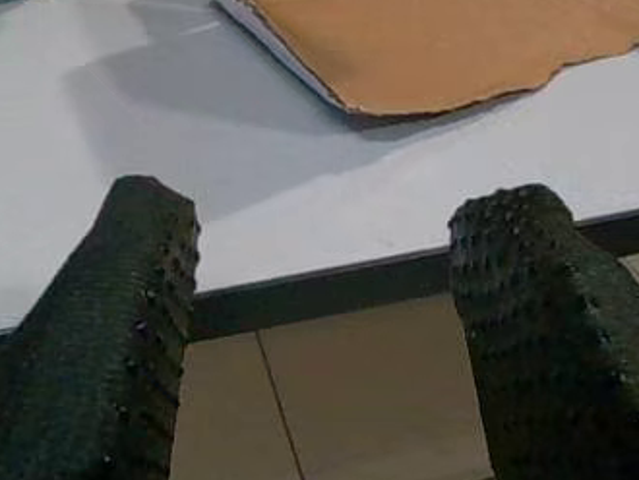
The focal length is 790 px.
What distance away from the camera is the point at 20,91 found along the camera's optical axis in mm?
255

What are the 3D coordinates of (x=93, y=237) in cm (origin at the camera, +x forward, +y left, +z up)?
(8.2, 2.4, 0.0)

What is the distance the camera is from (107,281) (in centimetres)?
7.2

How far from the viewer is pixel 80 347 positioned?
65 mm

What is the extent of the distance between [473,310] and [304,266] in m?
0.097

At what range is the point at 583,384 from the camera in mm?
72

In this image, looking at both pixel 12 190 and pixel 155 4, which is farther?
pixel 155 4

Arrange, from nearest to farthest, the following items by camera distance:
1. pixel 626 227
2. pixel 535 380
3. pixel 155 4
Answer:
pixel 535 380
pixel 626 227
pixel 155 4

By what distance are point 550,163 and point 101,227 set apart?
0.164 m

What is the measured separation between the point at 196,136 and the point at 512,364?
6.45 inches

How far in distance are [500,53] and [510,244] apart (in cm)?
18.2

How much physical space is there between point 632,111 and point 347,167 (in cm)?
8.8

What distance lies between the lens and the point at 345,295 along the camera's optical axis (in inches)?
7.90

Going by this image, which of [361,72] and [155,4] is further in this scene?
[155,4]

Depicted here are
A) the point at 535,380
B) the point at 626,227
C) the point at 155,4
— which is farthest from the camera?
the point at 155,4

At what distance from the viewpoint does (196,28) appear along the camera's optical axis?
0.924 feet

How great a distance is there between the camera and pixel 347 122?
23.7cm

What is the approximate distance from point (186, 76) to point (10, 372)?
0.206 m

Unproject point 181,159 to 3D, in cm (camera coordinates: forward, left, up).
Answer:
(22.6, 4.0, 2.3)

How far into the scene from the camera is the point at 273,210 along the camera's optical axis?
0.210m

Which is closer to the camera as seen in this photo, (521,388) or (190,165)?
(521,388)

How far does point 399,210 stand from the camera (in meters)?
0.209

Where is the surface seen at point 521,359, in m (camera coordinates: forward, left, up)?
(0.085, -0.021, -0.012)
